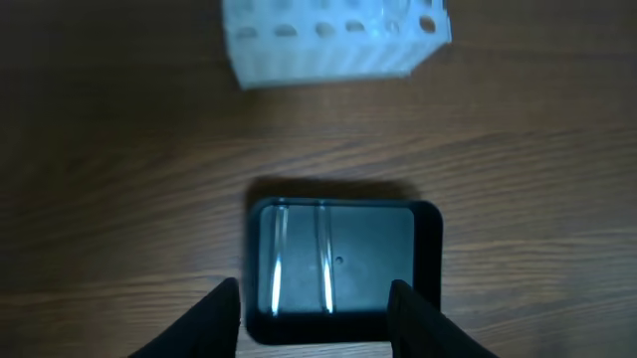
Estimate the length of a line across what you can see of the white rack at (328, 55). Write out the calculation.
Physical size ≈ 18.5 cm
Edges: (226, 44), (445, 44)
Size in pixels = 445 - 226 = 219 px
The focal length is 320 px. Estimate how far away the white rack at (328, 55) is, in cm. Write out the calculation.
Distance = focal length × physical size / size in pixels = 320 × 18.5 / 219 = 27.0 cm
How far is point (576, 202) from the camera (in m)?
0.37
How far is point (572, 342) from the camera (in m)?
0.36
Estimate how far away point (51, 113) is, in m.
0.31
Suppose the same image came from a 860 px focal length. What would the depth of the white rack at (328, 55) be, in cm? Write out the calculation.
Distance = focal length × physical size / size in pixels = 860 × 18.5 / 219 = 72.6 cm
